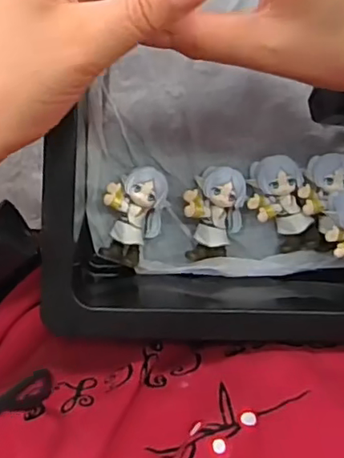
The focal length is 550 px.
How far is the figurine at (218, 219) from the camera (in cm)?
35.1
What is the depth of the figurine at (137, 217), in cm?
35.0
